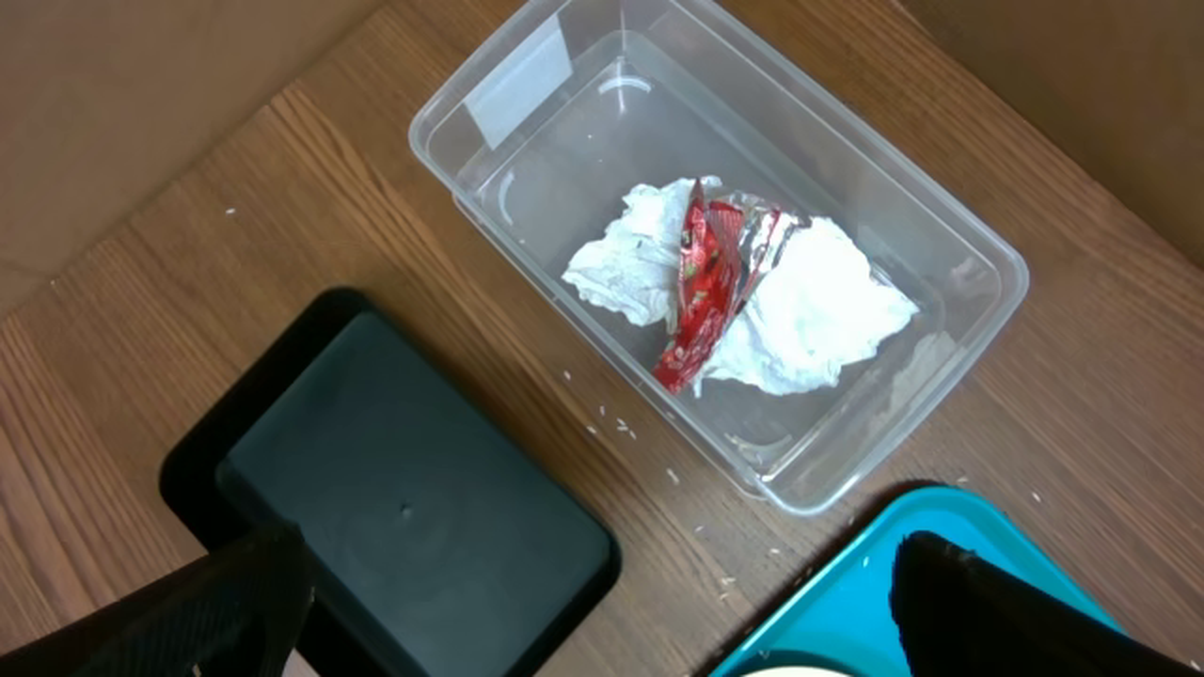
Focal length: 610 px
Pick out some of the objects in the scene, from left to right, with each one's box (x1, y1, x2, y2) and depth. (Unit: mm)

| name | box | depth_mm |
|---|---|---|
| black plastic tray | [160, 290, 621, 677] | 426 |
| clear plastic container | [410, 0, 1027, 515] | 457 |
| crumpled white tissue | [562, 179, 918, 395] | 400 |
| red candy wrapper | [653, 182, 788, 395] | 369 |
| blue tray | [713, 487, 1119, 677] | 392 |

